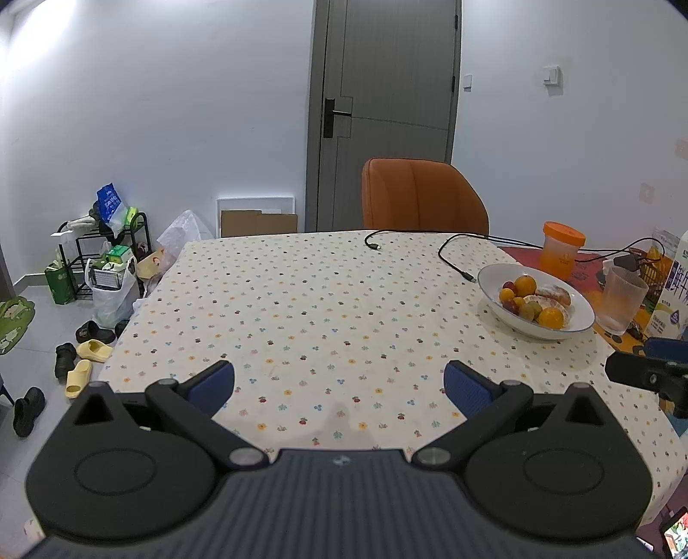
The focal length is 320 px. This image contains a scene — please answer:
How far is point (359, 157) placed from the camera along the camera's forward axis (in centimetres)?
177.4

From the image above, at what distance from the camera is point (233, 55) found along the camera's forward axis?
1.368m

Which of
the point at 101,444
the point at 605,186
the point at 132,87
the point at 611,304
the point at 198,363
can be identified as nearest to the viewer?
the point at 101,444

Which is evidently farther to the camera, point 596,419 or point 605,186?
point 605,186

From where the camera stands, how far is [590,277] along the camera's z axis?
2.052 ft

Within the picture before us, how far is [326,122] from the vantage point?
1647 millimetres

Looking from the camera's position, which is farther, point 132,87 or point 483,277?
point 132,87

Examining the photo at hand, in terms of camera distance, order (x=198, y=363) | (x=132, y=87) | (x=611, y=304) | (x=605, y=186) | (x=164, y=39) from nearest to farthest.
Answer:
(x=198, y=363) → (x=611, y=304) → (x=605, y=186) → (x=164, y=39) → (x=132, y=87)

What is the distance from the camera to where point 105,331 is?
1.384 m

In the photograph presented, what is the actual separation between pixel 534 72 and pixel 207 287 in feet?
4.911

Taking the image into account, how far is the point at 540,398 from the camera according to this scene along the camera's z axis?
0.274ft

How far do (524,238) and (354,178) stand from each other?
1.029 meters

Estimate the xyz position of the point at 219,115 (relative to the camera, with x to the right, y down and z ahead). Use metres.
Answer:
(-0.689, -0.976, 1.525)

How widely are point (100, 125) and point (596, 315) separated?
2398 mm

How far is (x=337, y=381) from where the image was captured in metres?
0.322

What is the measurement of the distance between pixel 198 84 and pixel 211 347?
1.742m

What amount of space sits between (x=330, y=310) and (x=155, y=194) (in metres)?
1.756

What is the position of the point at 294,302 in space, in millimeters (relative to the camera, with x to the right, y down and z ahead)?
(-66, 19, 451)

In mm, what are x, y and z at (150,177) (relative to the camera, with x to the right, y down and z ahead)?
(-1150, -665, 1603)

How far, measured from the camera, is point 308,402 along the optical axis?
29.4 centimetres

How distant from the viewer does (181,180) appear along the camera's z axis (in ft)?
5.436

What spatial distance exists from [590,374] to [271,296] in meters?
0.472

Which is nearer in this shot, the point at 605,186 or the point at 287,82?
the point at 605,186
